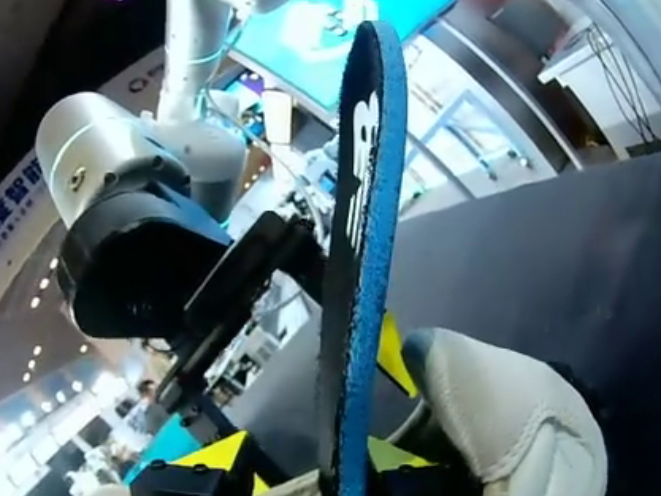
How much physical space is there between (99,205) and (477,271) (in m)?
0.350

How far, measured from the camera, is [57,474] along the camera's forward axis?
10.577 feet

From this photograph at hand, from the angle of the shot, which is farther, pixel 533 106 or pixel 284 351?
pixel 533 106

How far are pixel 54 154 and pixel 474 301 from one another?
398mm

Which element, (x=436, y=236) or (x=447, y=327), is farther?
(x=436, y=236)

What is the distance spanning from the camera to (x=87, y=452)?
367.7 centimetres

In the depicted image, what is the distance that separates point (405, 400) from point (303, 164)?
3015 millimetres

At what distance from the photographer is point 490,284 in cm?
30.6

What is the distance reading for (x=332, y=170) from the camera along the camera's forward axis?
3.109m

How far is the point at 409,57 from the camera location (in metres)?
2.983

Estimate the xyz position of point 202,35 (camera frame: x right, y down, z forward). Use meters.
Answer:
(-0.175, -0.323, 0.396)

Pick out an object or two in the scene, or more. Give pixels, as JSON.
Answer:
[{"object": "shoe", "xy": [514, 427]}, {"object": "insole", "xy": [355, 236]}]

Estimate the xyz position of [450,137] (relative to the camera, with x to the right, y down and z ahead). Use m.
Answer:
(1.173, -1.118, 3.026)

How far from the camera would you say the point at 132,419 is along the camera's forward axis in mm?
4278

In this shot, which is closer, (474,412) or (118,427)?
(474,412)

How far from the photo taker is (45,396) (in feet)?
13.628

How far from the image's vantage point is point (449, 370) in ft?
0.279

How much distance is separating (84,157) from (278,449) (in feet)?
1.421
